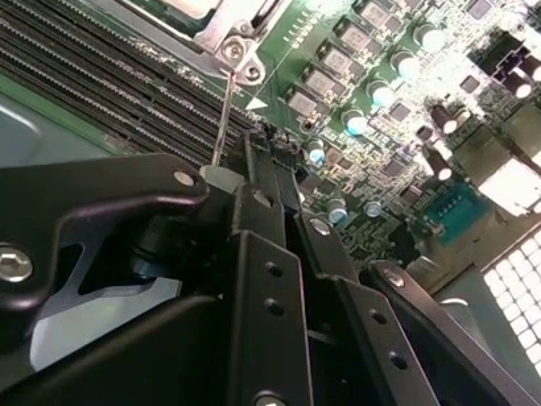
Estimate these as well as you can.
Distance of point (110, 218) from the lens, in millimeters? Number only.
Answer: 92
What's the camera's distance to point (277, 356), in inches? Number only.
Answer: 2.9
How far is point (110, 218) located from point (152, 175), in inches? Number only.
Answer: 0.6
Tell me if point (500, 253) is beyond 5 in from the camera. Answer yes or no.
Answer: Yes.
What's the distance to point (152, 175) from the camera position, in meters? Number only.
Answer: 0.106
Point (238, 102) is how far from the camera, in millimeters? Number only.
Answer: 210
